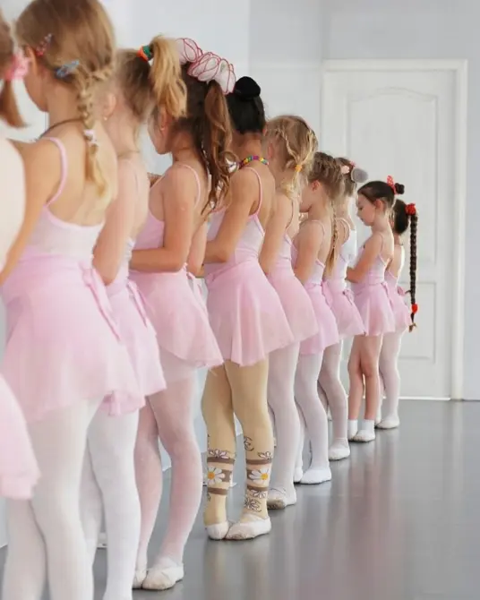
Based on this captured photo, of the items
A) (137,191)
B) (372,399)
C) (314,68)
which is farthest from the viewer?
(314,68)

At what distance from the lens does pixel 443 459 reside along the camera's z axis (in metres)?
8.92

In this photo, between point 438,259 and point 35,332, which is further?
point 438,259

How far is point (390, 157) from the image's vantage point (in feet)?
45.7

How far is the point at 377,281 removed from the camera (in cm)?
1023

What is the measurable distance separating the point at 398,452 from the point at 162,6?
263cm

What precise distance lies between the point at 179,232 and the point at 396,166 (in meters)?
9.24

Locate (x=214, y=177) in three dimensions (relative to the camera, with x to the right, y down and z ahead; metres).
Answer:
(-0.07, -0.35, 5.19)

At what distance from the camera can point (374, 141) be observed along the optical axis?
14.0 metres

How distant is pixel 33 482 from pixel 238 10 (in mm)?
7541

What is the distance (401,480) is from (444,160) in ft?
20.2

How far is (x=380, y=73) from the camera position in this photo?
550 inches

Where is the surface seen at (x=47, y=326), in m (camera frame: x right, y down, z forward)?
(-0.36, 0.05, 3.47)

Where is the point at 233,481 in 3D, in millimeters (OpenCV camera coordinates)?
(-29, 785, 7920)

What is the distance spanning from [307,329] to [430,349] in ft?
23.5

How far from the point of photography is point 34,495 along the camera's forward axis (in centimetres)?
336

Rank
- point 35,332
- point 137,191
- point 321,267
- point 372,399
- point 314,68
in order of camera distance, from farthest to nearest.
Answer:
point 314,68 > point 372,399 > point 321,267 > point 137,191 > point 35,332

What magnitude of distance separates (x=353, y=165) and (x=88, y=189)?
5.69 meters

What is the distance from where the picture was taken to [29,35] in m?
3.61

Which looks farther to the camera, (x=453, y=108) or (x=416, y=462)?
(x=453, y=108)

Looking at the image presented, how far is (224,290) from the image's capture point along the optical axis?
19.8 ft

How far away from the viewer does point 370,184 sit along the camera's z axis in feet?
33.9

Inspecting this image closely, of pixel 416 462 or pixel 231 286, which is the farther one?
pixel 416 462
